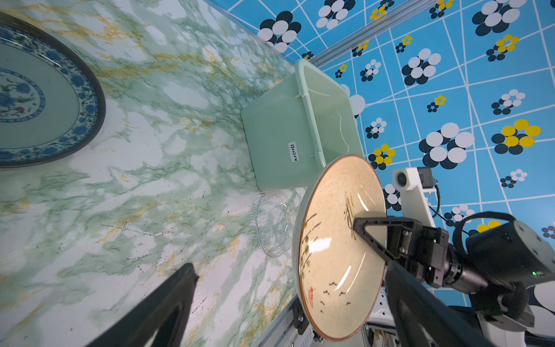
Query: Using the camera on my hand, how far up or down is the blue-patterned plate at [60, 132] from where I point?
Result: up: 0.6 inches
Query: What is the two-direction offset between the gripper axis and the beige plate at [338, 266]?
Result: right: 2.4 inches; down: 4.9 inches
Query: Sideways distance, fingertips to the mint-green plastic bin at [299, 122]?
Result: right: 0.9 inches
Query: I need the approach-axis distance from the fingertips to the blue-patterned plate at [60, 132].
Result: roughly 6.1 inches
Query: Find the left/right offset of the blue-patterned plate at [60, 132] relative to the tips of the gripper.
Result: left: 10.2 inches
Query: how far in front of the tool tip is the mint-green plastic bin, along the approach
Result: roughly 12.1 inches
